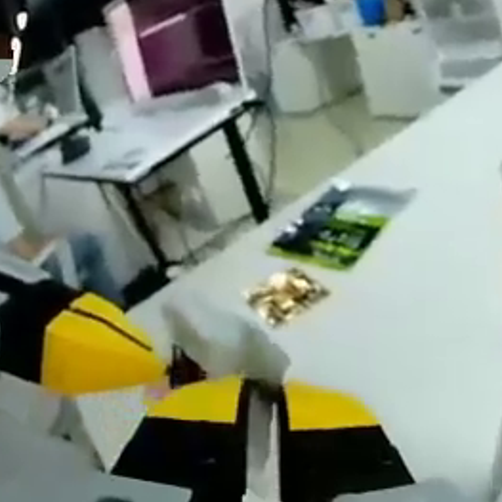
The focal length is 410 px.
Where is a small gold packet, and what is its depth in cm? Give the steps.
Location: (291, 291)
Endpoints: (258, 312), (311, 278)
Size in the image = sqrt((311 - 258)^2 + (312 - 278)^2) = 63 px
Real size ≈ 6.1 cm
Distance = focal length * real size / size in the image = 410 * 6.1 / 63 = 39.7 cm
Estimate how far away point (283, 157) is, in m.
3.005
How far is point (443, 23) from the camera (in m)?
1.773
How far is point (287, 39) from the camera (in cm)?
349.9
